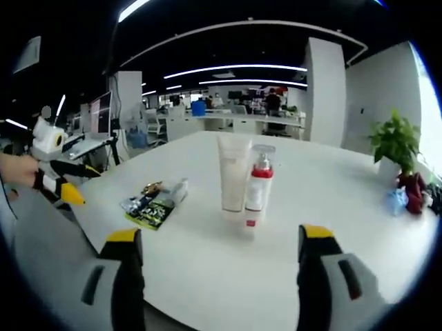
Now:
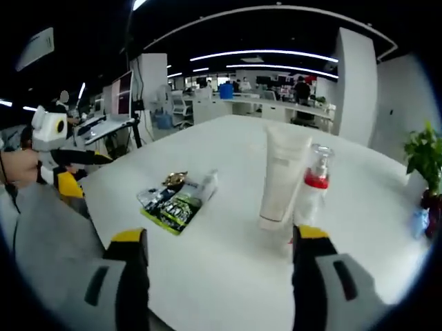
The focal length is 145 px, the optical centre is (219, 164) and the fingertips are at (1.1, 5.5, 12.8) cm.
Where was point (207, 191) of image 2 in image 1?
[179, 194]
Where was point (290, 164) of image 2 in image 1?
[237, 161]
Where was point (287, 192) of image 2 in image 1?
[240, 185]
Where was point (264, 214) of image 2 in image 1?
[225, 206]
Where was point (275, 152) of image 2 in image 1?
[223, 154]
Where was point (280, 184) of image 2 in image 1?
[231, 179]
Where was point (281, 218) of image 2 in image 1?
[240, 209]
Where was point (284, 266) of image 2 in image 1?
[249, 248]
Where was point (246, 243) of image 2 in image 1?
[215, 232]
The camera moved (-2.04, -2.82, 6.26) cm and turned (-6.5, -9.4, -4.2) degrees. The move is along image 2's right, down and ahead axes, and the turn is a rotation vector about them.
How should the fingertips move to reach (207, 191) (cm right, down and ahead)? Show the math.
In image 1: (179, 194)
Lens distortion: too large to triangulate
Depth by eye ≈ 31.7 cm
Right of the camera = (x − centre x) × depth / focal length = (207 − 219) × 31.7 / 145 = -2.6 cm
Down from the camera = (y − centre y) × depth / focal length = (191 − 164) × 31.7 / 145 = 5.9 cm
From the fingertips = (right, down, depth) − fingertips = (-2.6, 5.9, 31.7) − (1.1, 5.5, 12.8) = (-3.7, 0.4, 18.9) cm
Is that point where the fingertips would close? no
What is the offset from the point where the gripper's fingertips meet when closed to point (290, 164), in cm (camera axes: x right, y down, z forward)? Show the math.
In image 1: (237, 161)
Lens distortion: too large to triangulate
Depth by eye ≈ 17.1 cm
Right of the camera ≈ 9.1 cm
Down from the camera ≈ 0.0 cm
From the fingertips = (right, down, depth) − fingertips = (9.1, 0.0, 17.1) − (1.1, 5.5, 12.8) = (8.0, -5.5, 4.3) cm
Is that point where the fingertips would close? no
